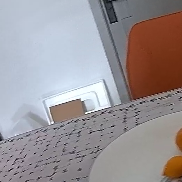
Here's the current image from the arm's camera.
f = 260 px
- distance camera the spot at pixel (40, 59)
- ~182.6 centimetres
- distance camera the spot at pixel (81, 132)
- ~48.8 centimetres
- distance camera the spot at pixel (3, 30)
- ~180.2 centimetres
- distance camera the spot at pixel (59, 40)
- ~176.9 centimetres
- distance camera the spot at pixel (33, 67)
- ~184.8 centimetres
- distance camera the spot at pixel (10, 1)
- ~173.4 centimetres
